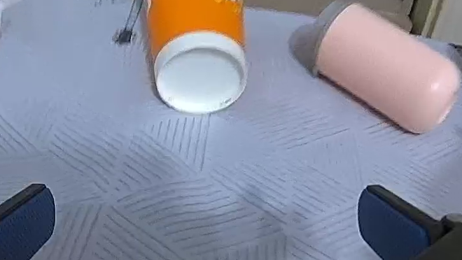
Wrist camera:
(1) If this photo were printed on thin paper and held up to a light, would the pink cup at (380, 67) look to the right or left of the orange paper cup at (196, 23) when seen from the back?
Solution: Left
(2) A box must be placed so both the orange paper cup at (196, 23) and the pink cup at (380, 67) are to its right in the image. Which one should it sit just beside, the orange paper cup at (196, 23) or the pink cup at (380, 67)?
Solution: The orange paper cup
